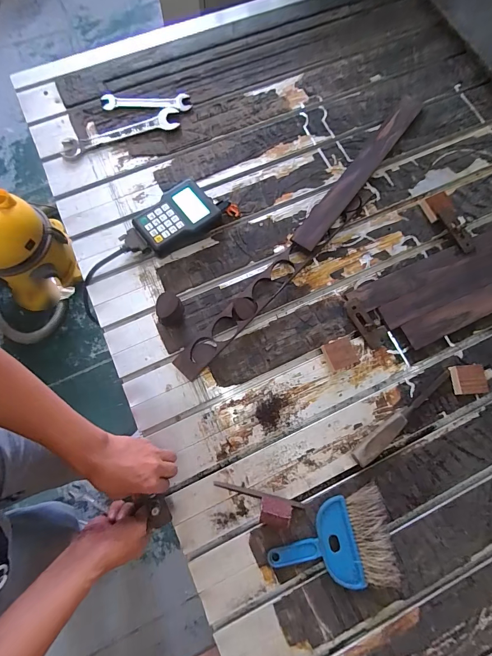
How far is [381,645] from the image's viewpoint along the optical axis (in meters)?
0.470

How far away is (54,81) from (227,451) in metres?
0.884

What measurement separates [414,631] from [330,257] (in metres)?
0.616

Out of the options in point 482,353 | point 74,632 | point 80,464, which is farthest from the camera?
point 74,632

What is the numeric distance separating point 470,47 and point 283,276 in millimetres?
758

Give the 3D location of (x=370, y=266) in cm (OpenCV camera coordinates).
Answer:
(24.4, -12.1, 62.8)

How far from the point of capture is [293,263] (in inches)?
24.33

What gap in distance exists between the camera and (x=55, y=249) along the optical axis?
1312mm

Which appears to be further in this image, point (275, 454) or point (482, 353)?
point (482, 353)

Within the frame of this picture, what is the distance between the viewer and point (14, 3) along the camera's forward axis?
179.7 cm

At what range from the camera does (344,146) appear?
696 millimetres

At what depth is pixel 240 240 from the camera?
2.061ft

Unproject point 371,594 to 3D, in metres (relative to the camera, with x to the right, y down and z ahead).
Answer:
(0.186, 0.395, 0.474)

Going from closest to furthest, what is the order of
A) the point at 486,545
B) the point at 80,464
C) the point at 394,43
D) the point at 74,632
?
1. the point at 80,464
2. the point at 486,545
3. the point at 394,43
4. the point at 74,632

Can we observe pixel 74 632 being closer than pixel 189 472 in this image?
No

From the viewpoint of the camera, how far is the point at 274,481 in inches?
20.68

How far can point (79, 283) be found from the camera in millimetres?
1340

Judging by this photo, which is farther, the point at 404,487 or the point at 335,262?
the point at 335,262

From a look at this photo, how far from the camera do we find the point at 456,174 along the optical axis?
685 mm

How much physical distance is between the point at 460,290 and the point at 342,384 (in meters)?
0.293

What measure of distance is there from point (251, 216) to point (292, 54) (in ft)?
1.479

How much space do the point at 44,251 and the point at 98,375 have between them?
20.21 inches

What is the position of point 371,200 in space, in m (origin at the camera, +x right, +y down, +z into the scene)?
(0.261, -0.264, 0.662)
